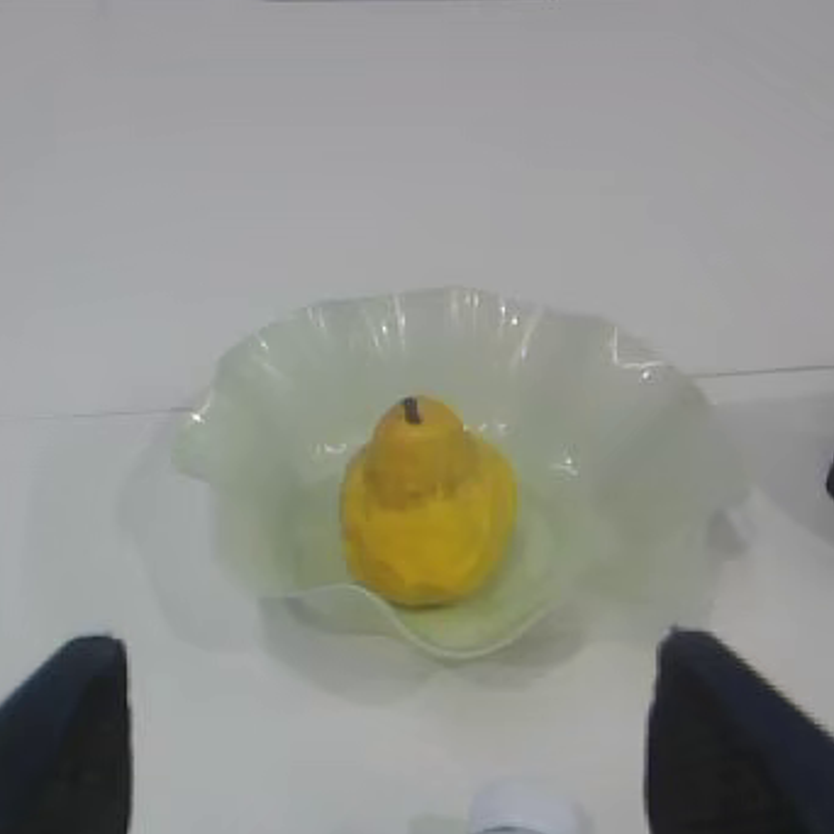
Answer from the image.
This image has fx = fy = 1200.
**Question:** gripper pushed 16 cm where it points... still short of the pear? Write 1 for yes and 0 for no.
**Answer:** 1

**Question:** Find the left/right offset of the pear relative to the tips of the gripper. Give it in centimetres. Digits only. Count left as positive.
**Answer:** -1.8

